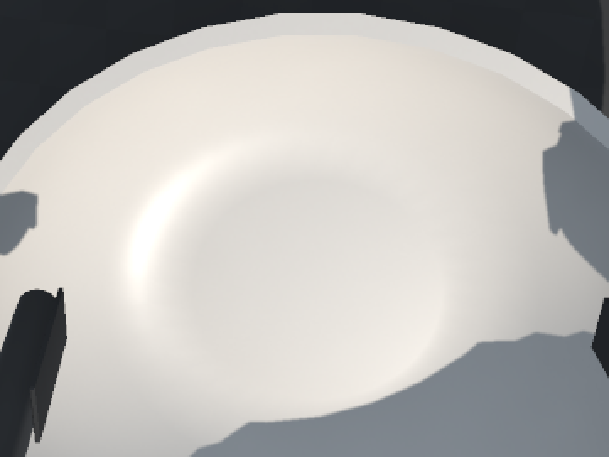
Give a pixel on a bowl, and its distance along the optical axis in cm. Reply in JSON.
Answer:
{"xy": [329, 334], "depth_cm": 18.1}

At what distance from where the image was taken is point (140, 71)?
0.416 ft

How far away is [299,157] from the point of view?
0.166m

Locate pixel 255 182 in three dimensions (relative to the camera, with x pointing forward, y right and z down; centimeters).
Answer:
(16.8, -0.9, -0.8)

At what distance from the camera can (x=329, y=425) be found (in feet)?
0.625

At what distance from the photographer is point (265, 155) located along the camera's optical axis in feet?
0.545

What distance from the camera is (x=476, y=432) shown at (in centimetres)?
18.3

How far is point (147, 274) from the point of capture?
17.7 centimetres

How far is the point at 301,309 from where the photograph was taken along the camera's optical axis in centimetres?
17.9

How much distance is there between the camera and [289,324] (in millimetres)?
181

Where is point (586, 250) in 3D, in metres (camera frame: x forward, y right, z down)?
(0.159, 0.047, 0.004)
